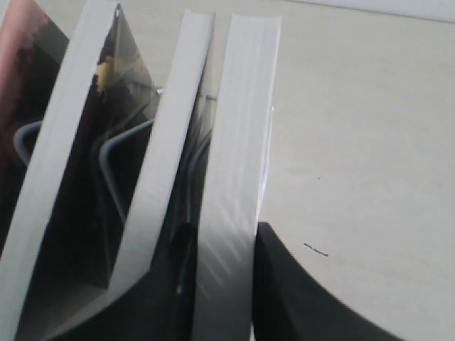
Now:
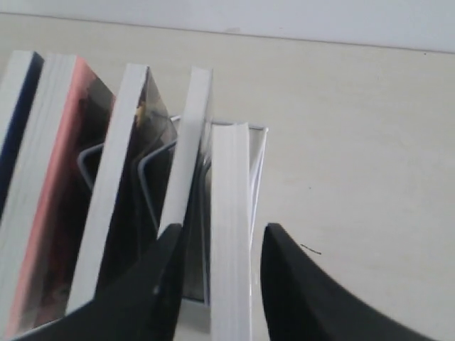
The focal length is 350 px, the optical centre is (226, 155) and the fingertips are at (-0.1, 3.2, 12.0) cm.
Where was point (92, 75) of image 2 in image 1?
[42, 16]
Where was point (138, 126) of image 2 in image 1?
[101, 91]
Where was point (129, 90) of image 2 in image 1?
[87, 37]
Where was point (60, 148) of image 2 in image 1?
out of view
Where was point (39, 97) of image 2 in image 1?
out of view
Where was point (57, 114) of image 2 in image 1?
out of view
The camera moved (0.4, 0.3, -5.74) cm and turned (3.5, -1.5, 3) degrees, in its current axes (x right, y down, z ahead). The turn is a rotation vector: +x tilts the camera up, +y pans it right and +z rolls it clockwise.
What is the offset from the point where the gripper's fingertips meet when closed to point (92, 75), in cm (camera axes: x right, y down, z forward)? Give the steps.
Same point in image 1: (42, 16)
Lens distortion: small
Corrected for the turn = (42, 16) rotated by (-3.5, 1.5, -3) degrees = (51, 51)
Disparity in x = 51 − 92 = -41 px
Pixels from centre = 51 − 226 = -175 px
Depth = (focal length × move right − pixels from centre × move ahead) / disparity = (350 × 0.4 − (-175) × (-5.74)) / (-41) = (140 − 1004.5) / (-41) = -864.5 / (-41) = 21.1 cm
Right of the camera = (x − centre x) × depth / focal length = (92 − 226) × 21.1 / 350 = -8.1 cm
Down from the camera = (y − centre y) × depth / focal length = (75 − 155) × 21.1 / 350 = -4.8 cm
Offset = (right, down, depth) − fingertips = (-8.1, -4.8, 21.1) − (-0.1, 3.2, 12.0) = (-8.0, -8.0, 9.1) cm
Between the fingers? no
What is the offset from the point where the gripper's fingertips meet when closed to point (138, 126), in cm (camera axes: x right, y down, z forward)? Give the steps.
Same point in image 1: (101, 91)
Lens distortion: small
Corrected for the turn = (101, 91) rotated by (-3.5, 1.5, -3) degrees = (110, 120)
Disparity in x = 110 − 138 = -28 px
Pixels from centre = 110 − 226 = -116 px
Depth = (focal length × move right − pixels from centre × move ahead) / disparity = (350 × 0.4 − (-116) × (-5.74)) / (-28) = (140 − 665.84) / (-28) = -525.84 / (-28) = 18.8 cm
Right of the camera = (x − centre x) × depth / focal length = (138 − 226) × 18.8 / 350 = -4.7 cm
Down from the camera = (y − centre y) × depth / focal length = (126 − 155) × 18.8 / 350 = -1.6 cm
Offset = (right, down, depth) − fingertips = (-4.7, -1.6, 18.8) − (-0.1, 3.2, 12.0) = (-4.6, -4.8, 6.8) cm
Between the fingers? no
